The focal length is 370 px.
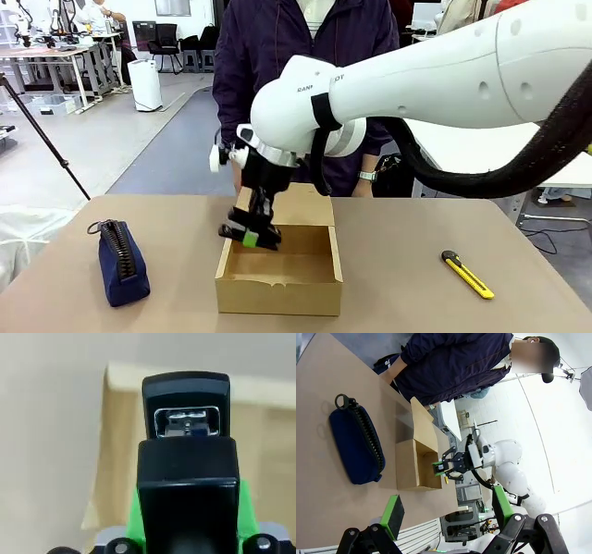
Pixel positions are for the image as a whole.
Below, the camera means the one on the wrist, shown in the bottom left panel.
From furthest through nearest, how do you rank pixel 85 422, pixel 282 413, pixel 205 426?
pixel 85 422
pixel 282 413
pixel 205 426

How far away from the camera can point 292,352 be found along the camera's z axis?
0.884 feet

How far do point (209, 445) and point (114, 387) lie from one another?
11.4cm

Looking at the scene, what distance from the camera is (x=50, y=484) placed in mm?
319

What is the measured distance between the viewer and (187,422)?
0.13m

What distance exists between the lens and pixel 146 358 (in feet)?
0.95

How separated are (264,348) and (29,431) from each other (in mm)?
212

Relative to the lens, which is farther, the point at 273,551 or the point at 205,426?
the point at 205,426

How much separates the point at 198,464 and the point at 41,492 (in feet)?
0.82

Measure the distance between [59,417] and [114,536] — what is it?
20.9 centimetres

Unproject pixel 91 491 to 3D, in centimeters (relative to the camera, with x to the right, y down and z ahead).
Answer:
(-3.4, 3.0, 22.2)

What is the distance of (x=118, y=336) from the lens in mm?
293

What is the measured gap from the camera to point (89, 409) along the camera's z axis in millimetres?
304

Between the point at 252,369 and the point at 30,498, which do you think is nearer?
the point at 252,369

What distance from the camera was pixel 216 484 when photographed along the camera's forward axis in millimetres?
97

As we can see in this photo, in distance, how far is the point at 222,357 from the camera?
11.03 inches

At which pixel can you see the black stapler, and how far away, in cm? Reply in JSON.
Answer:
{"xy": [187, 454], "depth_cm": 10.5}

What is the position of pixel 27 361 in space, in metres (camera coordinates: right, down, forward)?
(-0.109, -0.070, 0.309)
